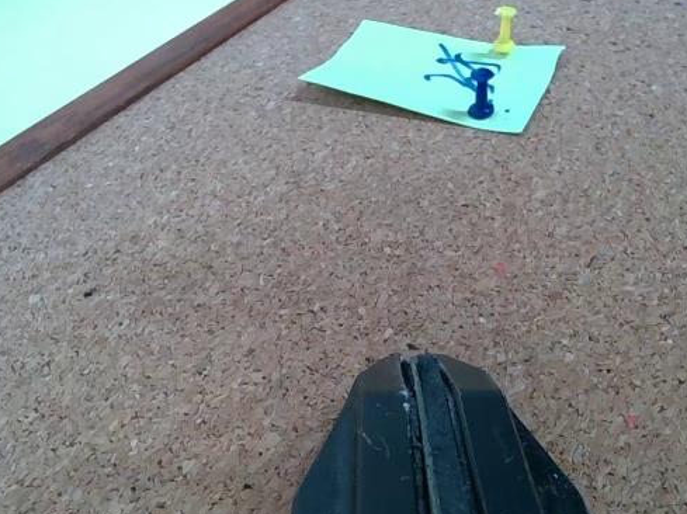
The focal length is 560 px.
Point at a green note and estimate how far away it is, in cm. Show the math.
Location: (382, 63)
Edge pixels: (325, 61), (544, 91)
Size in the image = √((544 − 325)² + (91 − 61)²) = 221 px
True size ≈ 7.6 cm
Depth = focal length × true size / size in the image = 560 × 7.6 / 221 = 19.3 cm
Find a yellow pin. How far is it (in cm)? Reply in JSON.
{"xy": [503, 45], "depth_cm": 19.1}
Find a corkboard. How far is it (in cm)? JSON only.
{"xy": [151, 323], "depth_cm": 12.7}
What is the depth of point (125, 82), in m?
0.20
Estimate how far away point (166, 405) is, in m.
0.11
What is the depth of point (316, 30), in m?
0.22
